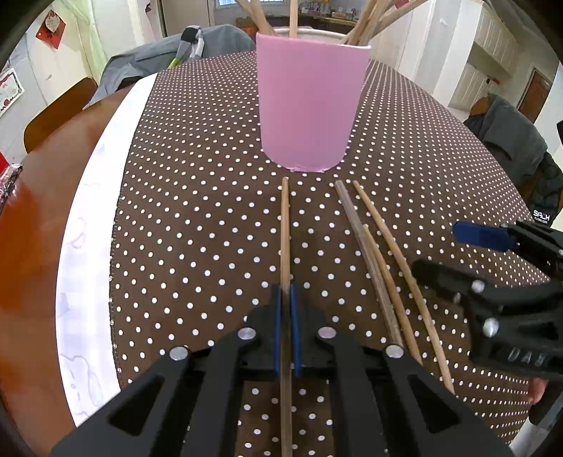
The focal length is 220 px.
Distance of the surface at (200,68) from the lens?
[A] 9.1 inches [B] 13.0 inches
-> B
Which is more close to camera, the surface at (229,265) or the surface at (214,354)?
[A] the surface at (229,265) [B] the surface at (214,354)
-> B
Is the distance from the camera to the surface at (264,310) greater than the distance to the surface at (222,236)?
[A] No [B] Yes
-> A
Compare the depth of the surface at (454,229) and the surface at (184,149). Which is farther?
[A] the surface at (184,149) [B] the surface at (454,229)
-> A
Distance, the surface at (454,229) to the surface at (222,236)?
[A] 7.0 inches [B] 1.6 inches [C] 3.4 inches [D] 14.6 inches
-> A
